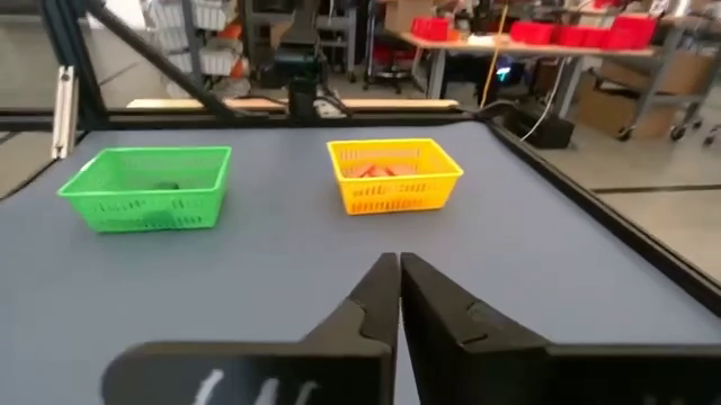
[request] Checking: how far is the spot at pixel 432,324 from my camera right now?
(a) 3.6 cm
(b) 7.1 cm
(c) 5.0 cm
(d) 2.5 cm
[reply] (b)
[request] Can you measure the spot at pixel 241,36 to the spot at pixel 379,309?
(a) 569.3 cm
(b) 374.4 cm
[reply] (b)
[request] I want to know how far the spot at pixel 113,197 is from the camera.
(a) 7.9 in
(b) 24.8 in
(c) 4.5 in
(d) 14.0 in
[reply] (d)
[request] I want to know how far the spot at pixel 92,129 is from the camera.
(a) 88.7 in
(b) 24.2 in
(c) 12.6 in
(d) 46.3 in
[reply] (b)
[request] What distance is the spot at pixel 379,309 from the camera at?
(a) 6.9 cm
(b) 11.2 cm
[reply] (a)
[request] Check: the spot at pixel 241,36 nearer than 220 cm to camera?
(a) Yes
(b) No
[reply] (b)
